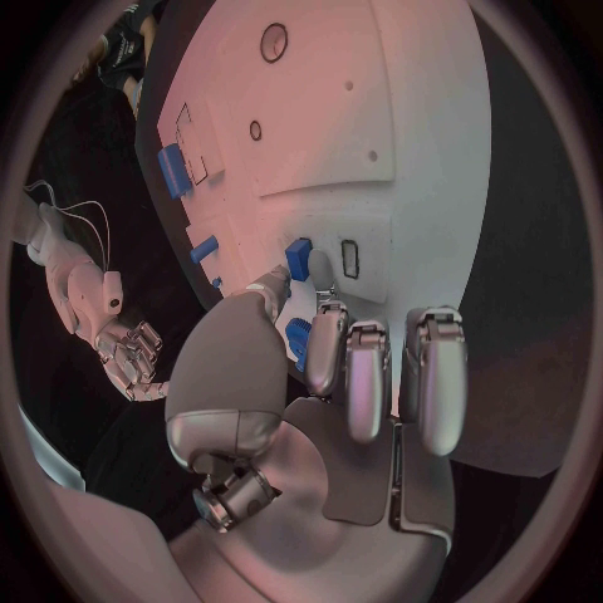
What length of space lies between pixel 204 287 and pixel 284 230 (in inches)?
15.63

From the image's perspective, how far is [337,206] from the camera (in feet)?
0.346

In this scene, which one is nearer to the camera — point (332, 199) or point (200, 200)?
point (332, 199)

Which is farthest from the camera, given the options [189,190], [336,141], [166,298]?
[166,298]

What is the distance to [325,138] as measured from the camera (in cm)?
8.0

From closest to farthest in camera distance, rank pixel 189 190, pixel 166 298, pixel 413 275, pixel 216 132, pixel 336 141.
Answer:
pixel 336 141 < pixel 413 275 < pixel 216 132 < pixel 189 190 < pixel 166 298

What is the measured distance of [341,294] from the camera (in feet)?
0.476

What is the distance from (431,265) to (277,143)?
120 mm

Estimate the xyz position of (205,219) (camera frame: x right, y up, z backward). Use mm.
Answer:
(-146, 98, -219)

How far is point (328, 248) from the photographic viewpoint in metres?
0.120

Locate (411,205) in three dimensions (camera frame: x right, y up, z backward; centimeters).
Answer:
(6.0, 4.3, -7.9)

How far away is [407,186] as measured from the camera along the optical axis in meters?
0.075

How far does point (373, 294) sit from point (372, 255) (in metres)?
0.025

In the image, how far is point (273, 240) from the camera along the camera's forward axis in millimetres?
152

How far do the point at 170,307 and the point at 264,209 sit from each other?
1.103 metres

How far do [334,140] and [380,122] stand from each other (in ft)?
0.086

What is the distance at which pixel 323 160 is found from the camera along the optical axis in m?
0.088

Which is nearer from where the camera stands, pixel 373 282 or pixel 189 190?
pixel 373 282

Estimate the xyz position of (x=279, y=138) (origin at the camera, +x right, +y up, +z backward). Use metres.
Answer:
(-0.016, 0.088, -0.095)

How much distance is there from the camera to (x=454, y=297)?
86mm

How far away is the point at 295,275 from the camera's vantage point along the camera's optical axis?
0.421 feet

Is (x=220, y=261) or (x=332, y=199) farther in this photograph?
(x=220, y=261)

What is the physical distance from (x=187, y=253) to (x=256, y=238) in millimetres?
326
